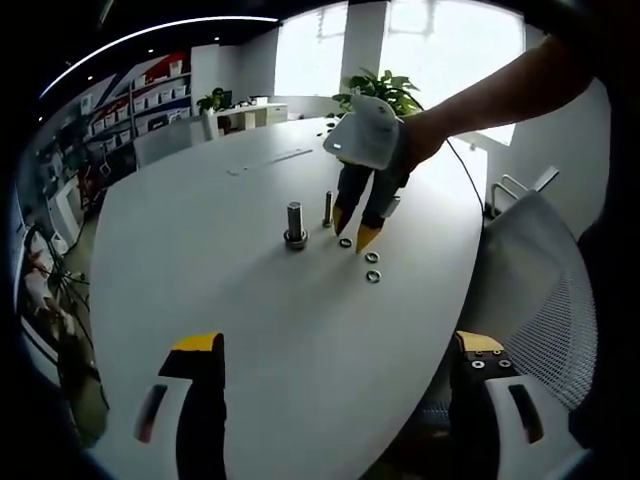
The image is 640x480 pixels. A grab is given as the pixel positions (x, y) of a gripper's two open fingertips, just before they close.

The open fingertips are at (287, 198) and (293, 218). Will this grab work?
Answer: No

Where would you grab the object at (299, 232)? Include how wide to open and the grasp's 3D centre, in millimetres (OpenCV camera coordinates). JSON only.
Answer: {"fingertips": [[276, 225], [313, 226]], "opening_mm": 52, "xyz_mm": [-51, -26, 288]}

